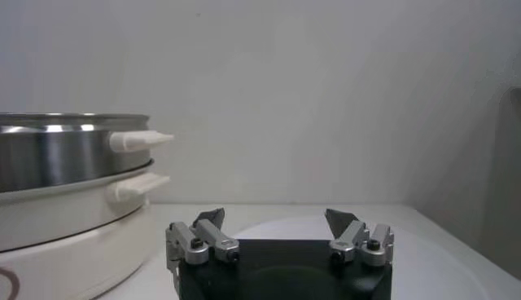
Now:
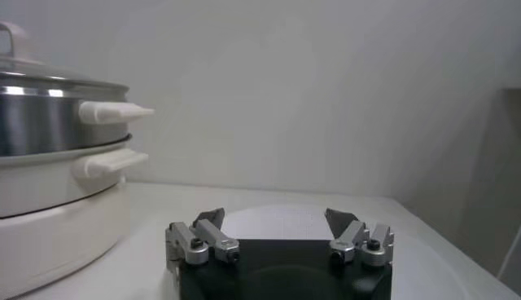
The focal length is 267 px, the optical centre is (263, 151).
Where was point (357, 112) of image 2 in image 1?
[364, 122]
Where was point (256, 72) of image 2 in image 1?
[263, 92]
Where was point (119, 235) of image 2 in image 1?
[145, 254]
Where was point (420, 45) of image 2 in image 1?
[420, 54]
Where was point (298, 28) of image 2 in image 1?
[301, 47]
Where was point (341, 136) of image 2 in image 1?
[350, 147]
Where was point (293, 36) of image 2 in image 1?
[296, 55]
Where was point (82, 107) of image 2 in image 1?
[112, 137]
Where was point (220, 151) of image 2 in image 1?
[233, 168]
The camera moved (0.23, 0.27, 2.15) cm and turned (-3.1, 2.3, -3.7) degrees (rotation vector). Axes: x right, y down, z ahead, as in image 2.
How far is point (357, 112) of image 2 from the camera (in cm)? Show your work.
In image 1: (364, 122)
Lens distortion: small
Corrected for the turn = (364, 122) rotated by (3.1, -2.3, 3.7) degrees = (355, 114)
Parallax in x = 355 - 357 = -2 px, too small to triangulate
Depth by eye: about 60.5 cm
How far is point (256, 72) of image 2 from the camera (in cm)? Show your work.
In image 1: (263, 92)
Lens distortion: small
Corrected for the turn = (263, 92) rotated by (3.1, -2.3, 3.7) degrees = (257, 76)
Parallax in y = 76 - 72 = 4 px, too small to triangulate
Depth by eye: about 60.0 cm
